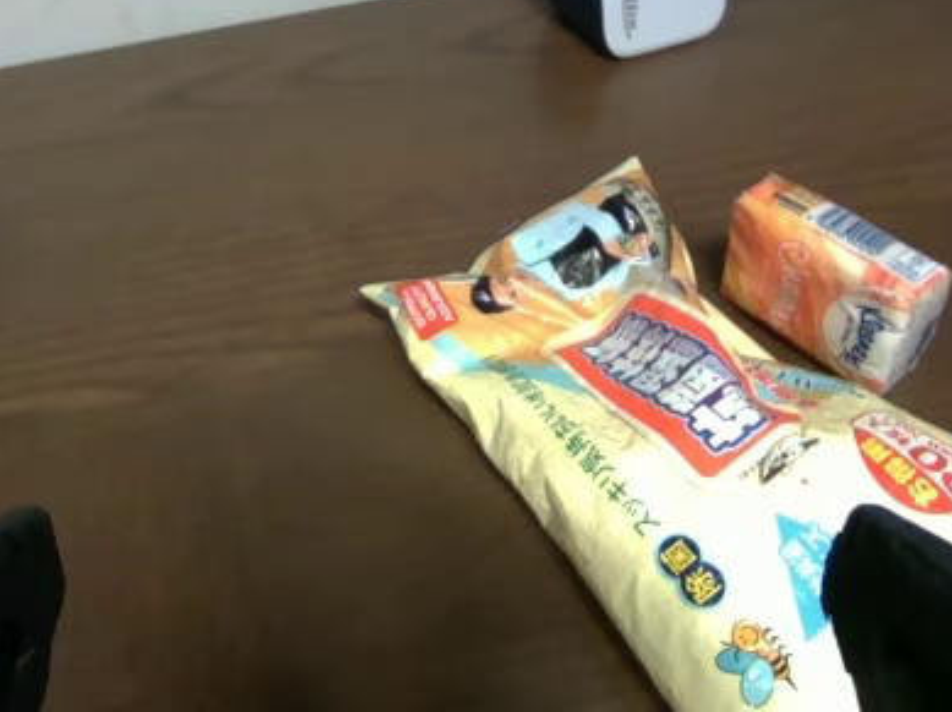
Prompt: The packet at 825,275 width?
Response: 5.2cm

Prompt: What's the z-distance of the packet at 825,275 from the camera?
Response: 27.4cm

